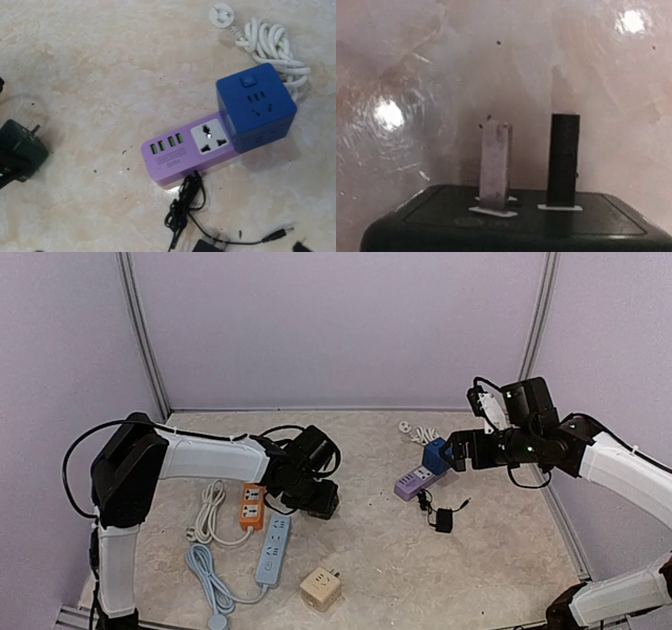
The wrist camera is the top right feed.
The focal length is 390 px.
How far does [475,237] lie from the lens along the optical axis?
0.06 meters

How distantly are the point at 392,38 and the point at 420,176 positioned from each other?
4.3 cm

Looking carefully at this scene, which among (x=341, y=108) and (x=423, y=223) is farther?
(x=341, y=108)

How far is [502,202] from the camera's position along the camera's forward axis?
8.4cm

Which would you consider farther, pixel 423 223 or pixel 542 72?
pixel 542 72

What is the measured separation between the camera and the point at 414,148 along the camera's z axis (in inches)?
4.49

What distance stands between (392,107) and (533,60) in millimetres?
45

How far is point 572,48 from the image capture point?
0.397ft

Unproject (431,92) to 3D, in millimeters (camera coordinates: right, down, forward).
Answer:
(-22, -10, 115)

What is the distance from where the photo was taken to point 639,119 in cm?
12.3

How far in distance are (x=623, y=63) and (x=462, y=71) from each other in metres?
0.05

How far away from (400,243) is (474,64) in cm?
6.9

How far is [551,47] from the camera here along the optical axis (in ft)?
0.39

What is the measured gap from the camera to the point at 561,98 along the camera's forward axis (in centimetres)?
12.0

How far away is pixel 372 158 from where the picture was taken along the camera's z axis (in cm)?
11.2

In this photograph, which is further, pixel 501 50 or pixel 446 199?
pixel 501 50

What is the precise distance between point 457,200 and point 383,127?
39 mm

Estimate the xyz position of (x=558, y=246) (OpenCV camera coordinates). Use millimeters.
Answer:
(9, 19, 61)

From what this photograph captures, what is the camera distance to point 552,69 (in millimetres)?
120

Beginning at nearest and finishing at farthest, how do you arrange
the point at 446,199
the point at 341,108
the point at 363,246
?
the point at 363,246, the point at 446,199, the point at 341,108

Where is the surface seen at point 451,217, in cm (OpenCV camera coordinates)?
(-1.0, 1.7, 7.2)

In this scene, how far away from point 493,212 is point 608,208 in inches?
1.16

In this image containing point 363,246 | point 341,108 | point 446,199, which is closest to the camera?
point 363,246
